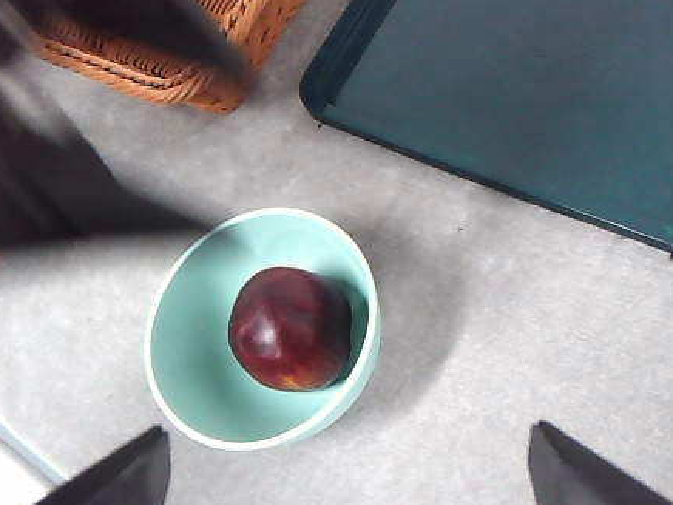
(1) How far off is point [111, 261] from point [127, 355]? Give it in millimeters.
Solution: 67 millimeters
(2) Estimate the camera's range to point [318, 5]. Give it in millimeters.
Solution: 472 millimeters
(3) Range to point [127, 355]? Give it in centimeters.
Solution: 41 centimeters
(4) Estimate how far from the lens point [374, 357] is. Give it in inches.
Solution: 13 inches
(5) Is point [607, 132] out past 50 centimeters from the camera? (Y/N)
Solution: N
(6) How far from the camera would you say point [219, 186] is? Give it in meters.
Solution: 0.44 meters
